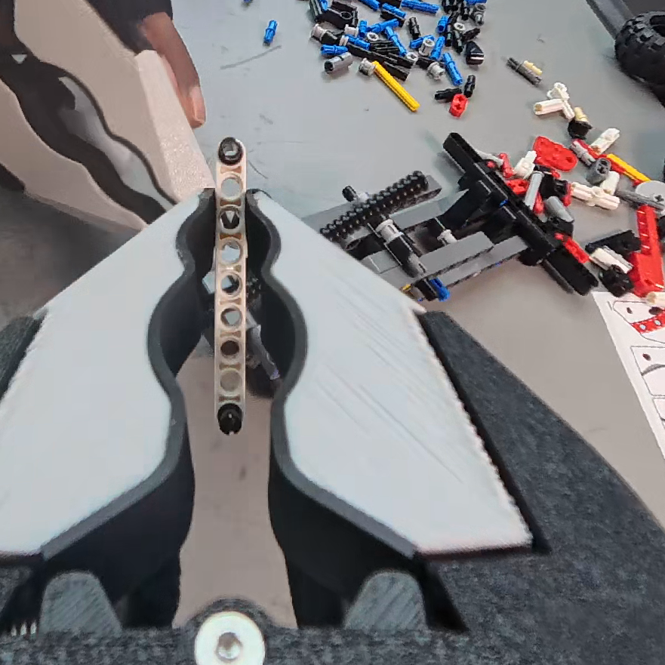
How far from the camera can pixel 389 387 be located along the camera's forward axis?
87 millimetres

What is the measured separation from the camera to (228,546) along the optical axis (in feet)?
0.698

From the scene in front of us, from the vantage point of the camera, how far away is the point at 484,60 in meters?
0.382

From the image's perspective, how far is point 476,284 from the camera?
0.978 ft

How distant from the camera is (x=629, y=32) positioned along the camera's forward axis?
401 millimetres

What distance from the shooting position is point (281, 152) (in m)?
0.298
